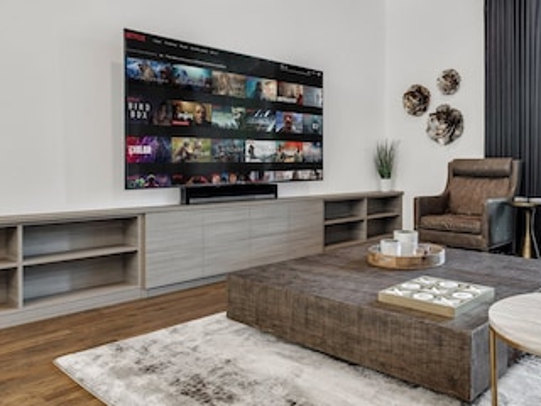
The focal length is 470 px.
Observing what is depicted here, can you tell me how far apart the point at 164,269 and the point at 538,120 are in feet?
11.4

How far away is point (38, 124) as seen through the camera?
3.35m

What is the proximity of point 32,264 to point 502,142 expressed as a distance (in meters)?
3.95

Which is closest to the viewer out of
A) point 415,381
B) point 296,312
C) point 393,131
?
point 415,381

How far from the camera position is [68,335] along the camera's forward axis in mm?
2852

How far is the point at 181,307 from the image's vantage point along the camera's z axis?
3264 millimetres

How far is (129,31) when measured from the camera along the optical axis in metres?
3.41

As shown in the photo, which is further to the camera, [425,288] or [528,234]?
[528,234]

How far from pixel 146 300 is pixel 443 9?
4.15 metres

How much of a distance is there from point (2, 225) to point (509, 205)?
3573 mm

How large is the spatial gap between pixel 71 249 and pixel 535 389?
2.89 meters

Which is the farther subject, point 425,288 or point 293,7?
point 293,7

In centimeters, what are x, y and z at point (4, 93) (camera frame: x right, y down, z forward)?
(-153, -67, 323)

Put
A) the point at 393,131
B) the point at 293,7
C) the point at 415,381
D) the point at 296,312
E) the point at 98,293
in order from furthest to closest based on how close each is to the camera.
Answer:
the point at 393,131 > the point at 293,7 > the point at 98,293 > the point at 296,312 > the point at 415,381

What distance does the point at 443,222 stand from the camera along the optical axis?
3.85 meters

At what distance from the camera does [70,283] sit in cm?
351

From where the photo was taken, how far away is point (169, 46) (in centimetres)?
361

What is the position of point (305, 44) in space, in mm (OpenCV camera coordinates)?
(369, -1604, 4753)

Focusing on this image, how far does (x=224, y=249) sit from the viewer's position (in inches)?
150

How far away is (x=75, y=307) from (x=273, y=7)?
2.98 metres

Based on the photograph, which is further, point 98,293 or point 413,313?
point 98,293

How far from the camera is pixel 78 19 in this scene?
3.45 m

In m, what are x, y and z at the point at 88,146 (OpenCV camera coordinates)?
(-1.17, -0.40, 3.54)
